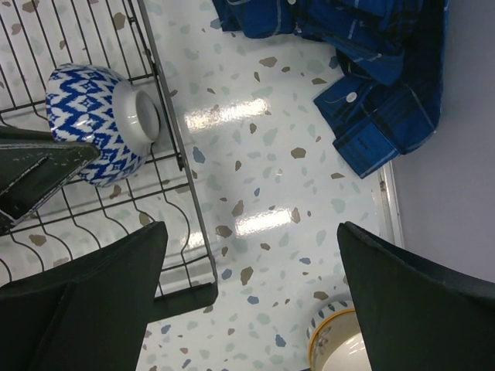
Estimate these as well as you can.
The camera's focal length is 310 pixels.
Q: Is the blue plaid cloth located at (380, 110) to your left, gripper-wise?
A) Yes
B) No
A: B
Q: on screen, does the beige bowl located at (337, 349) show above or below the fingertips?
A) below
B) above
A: A
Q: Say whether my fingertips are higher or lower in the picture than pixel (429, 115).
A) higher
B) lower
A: B
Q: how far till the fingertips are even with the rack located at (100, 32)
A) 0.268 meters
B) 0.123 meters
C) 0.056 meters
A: A
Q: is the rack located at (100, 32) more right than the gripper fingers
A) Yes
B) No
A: B
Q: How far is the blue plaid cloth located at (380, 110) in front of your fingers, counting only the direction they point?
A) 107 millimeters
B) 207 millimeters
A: B
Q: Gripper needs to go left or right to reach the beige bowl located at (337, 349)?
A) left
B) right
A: B
